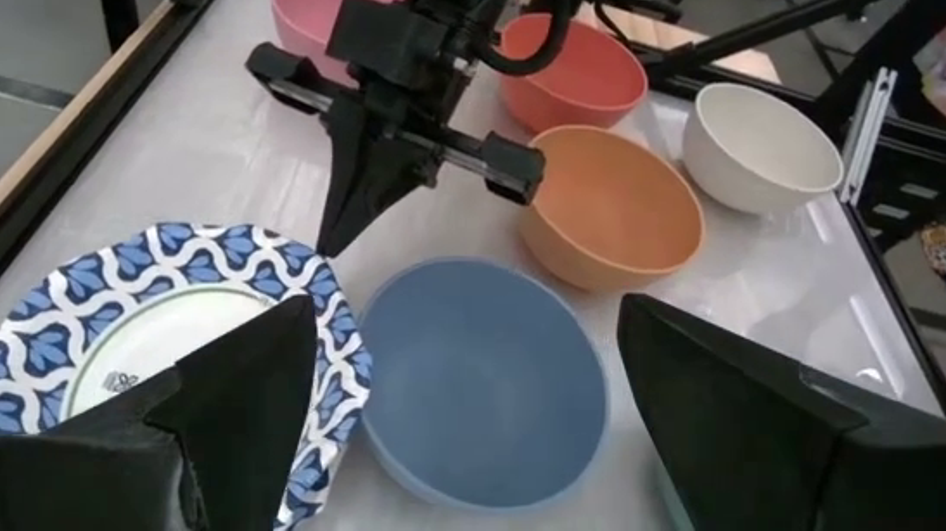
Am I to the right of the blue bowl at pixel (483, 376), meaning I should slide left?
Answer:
no
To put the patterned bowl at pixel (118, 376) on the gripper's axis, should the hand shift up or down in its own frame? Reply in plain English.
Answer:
It's down.
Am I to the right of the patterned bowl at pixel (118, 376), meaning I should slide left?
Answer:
yes
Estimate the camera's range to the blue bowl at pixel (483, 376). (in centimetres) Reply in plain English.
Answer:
It's roughly 38.4 centimeters from the lens.
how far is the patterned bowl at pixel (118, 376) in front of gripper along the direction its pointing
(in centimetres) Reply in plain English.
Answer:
Estimated 16.6 centimeters.
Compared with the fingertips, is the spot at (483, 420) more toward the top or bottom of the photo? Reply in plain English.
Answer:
The spot at (483, 420) is nearer the bottom of the photo than the fingertips.
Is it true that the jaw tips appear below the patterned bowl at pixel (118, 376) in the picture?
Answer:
No.
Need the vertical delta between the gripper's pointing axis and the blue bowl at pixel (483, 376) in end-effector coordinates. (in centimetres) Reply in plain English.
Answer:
Roughly 17.5 centimeters down.
